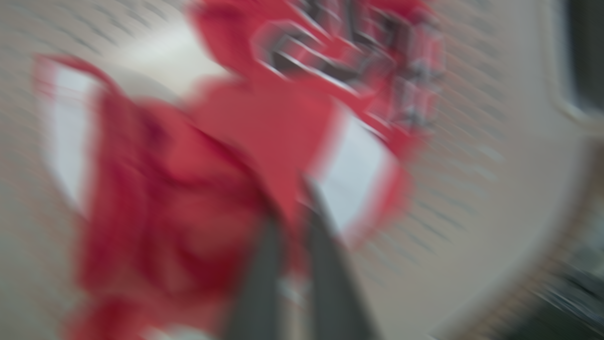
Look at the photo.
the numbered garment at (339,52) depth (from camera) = 145 mm
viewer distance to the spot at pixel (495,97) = 126 mm
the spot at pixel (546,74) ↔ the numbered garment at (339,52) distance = 105 mm
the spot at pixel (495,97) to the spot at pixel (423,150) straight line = 57 mm
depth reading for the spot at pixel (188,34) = 171 mm
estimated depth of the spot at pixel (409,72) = 127 mm
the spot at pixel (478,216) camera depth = 128 mm
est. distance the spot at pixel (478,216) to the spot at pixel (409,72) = 90 mm
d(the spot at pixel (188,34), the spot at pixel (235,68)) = 44 mm
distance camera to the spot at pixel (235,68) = 174 mm
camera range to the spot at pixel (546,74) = 102 mm
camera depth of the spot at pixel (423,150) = 173 mm
